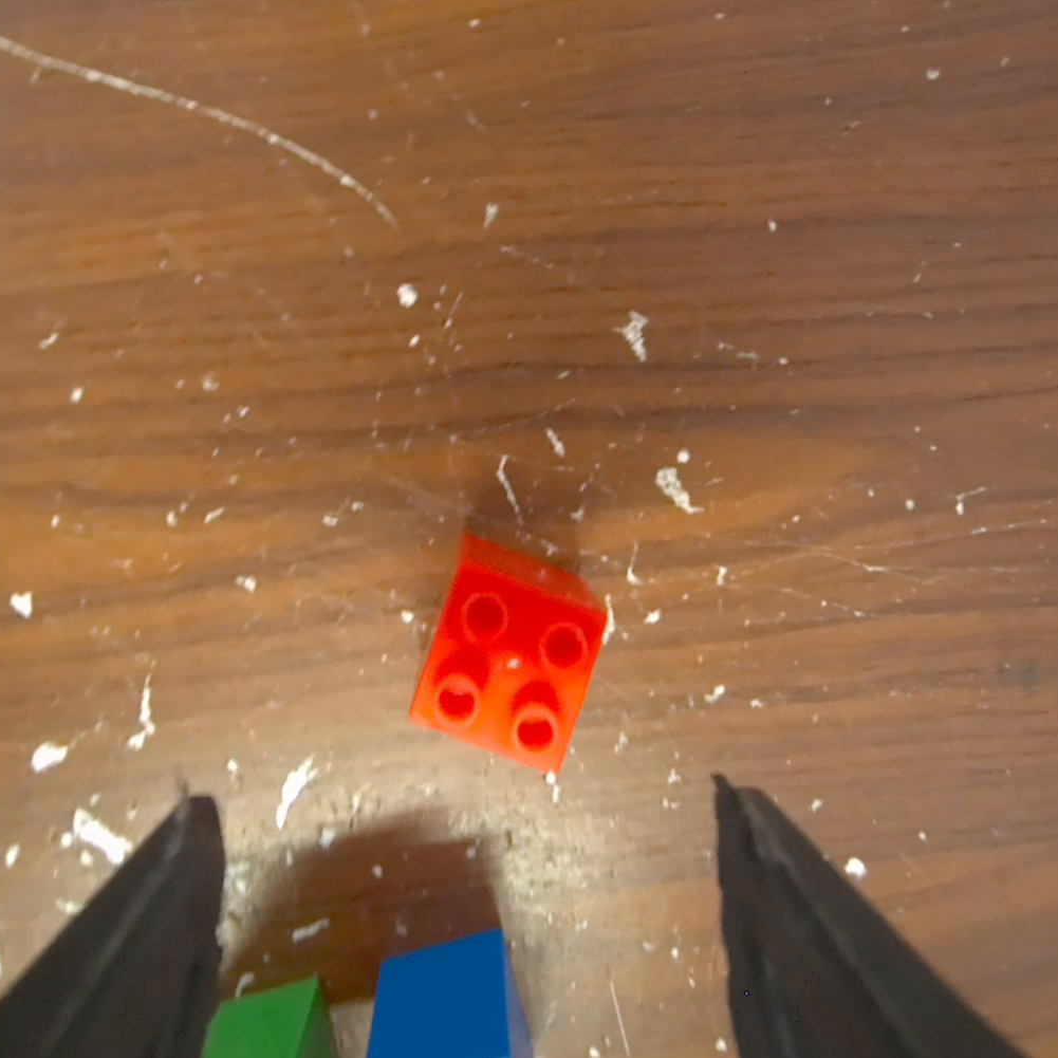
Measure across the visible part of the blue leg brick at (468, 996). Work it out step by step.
Actual size ≈ 3.4 cm
Edges: (376, 996), (518, 996)
Size in pixels = 518 - 376 = 142 px
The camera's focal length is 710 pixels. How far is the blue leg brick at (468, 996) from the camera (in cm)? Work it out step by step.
Distance = focal length × actual size / size in pixels = 710 × 3.4 / 142 = 17.0 cm
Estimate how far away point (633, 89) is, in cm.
17.7
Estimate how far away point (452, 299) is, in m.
0.18
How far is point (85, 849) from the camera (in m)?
0.18
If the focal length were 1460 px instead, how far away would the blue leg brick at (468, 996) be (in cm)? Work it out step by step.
Distance = focal length × actual size / size in pixels = 1460 × 3.4 / 142 = 35.0 cm
